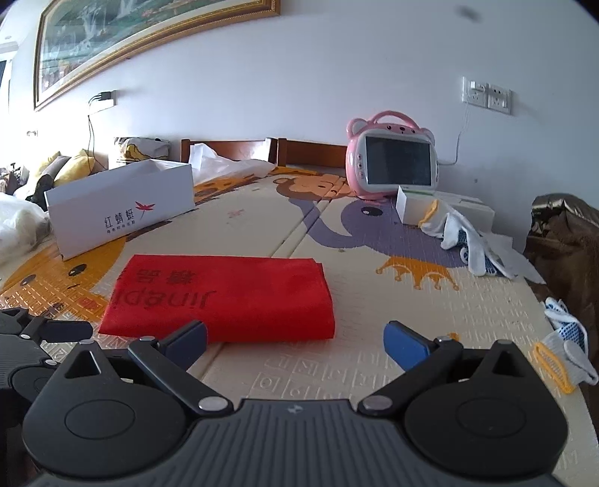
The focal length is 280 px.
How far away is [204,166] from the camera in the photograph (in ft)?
2.355

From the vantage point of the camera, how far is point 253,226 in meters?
0.469

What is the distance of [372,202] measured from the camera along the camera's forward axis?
608 millimetres

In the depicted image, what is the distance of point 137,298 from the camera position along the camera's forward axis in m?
0.233

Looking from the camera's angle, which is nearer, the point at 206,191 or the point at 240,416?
the point at 240,416

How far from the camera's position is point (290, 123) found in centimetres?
86.8

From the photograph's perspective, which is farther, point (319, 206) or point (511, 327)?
point (319, 206)

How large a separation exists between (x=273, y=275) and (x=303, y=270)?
0.032 m

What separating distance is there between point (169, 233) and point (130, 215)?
0.081 m

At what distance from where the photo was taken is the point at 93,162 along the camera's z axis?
1154 mm

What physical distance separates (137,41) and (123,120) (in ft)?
1.348

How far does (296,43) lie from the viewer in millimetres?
728

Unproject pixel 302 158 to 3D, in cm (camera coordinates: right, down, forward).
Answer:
(2.5, -31.6, 87.1)

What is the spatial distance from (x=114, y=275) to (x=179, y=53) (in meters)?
1.029

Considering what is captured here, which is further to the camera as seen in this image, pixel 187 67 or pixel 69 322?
pixel 187 67

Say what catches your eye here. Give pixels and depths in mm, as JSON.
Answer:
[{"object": "pink bear-shaped screen toy", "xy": [393, 157], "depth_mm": 607}, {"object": "crumpled white plastic bag", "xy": [221, 163], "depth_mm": 743}, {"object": "play mat", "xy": [374, 337], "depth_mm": 244}, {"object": "small white carton", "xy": [412, 210], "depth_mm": 477}, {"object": "long white box", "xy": [120, 208], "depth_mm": 404}]

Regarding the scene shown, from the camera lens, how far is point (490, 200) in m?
0.745

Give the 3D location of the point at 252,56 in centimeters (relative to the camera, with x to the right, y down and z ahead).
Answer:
(-14.7, -69.8, 78.9)
